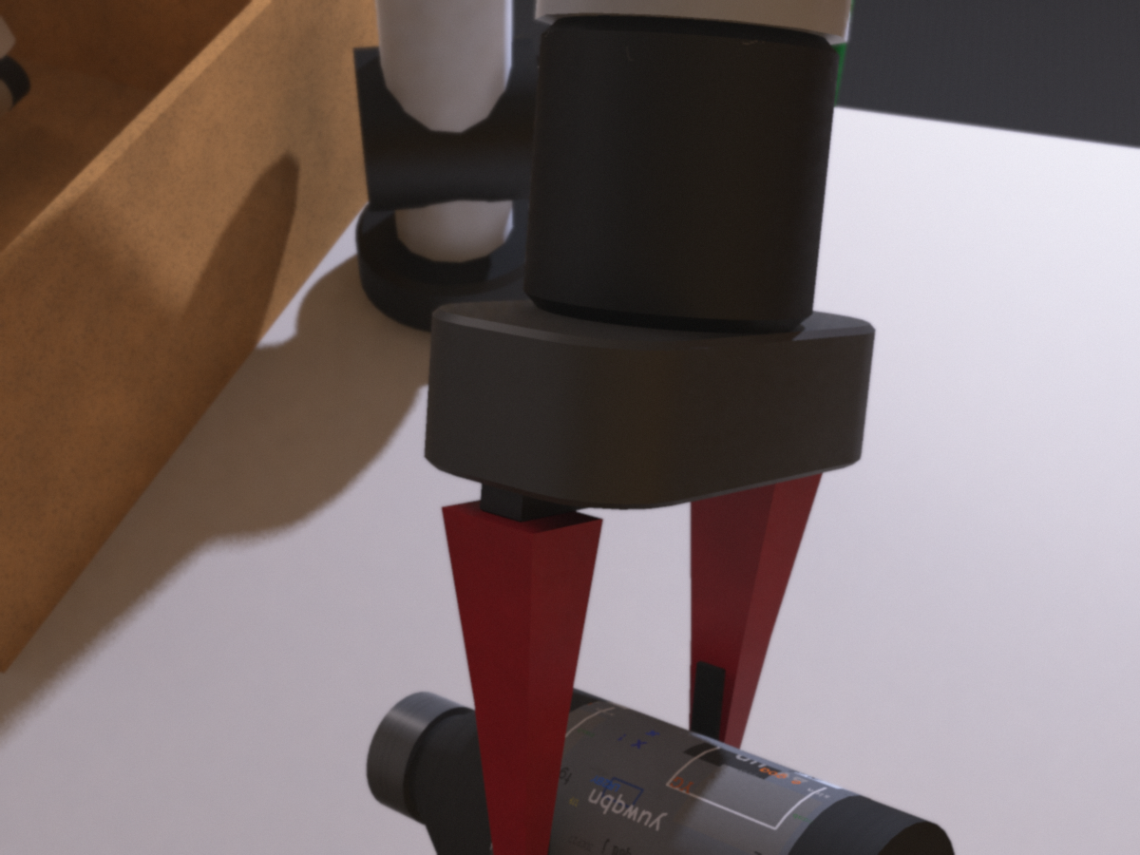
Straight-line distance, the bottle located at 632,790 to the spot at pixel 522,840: 0.025 metres.
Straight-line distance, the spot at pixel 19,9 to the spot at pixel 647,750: 0.784 metres.
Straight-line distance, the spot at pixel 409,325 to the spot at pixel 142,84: 0.280 metres.
